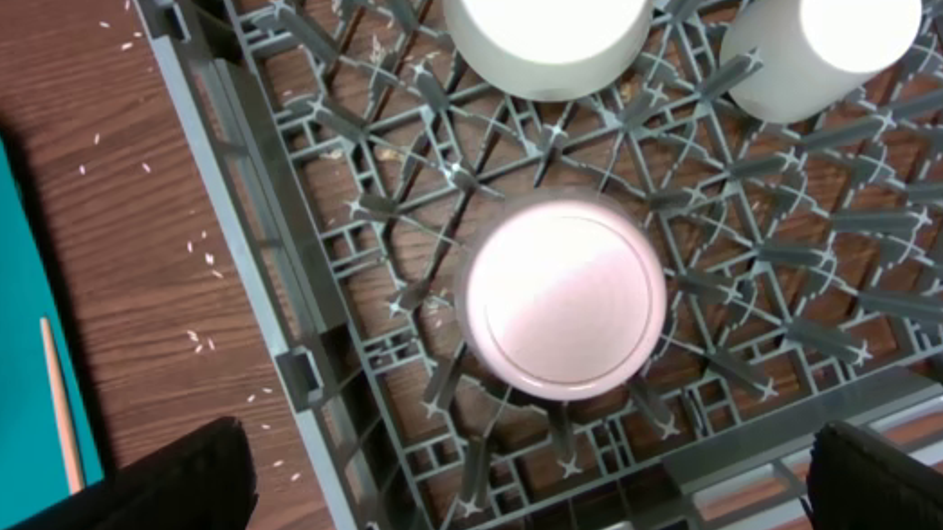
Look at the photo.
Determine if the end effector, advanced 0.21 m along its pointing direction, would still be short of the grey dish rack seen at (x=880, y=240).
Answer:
yep
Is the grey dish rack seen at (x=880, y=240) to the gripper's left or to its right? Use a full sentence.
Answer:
Relative to the end effector, the grey dish rack seen at (x=880, y=240) falls on the right.
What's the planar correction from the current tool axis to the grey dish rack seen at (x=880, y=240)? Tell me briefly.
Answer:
Shift 0.222 m right and 0.084 m down.
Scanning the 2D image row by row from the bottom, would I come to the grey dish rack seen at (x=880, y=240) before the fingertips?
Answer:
Nope.
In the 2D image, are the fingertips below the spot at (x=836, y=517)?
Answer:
Nope.
